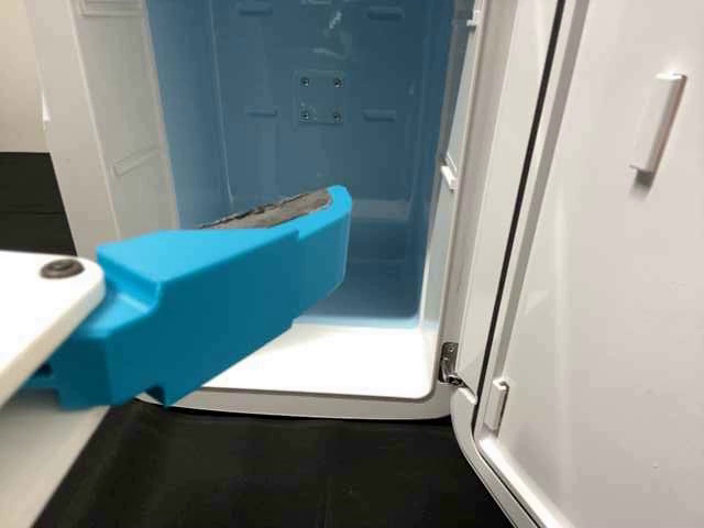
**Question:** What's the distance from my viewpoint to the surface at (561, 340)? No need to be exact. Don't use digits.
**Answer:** Nine inches.

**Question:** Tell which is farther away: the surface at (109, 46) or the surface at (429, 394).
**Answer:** The surface at (429, 394).

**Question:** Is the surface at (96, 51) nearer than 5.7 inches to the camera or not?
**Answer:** No.

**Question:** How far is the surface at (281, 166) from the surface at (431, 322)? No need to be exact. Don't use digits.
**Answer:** Eight inches.

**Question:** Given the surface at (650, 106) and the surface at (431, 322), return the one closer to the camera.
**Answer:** The surface at (650, 106).

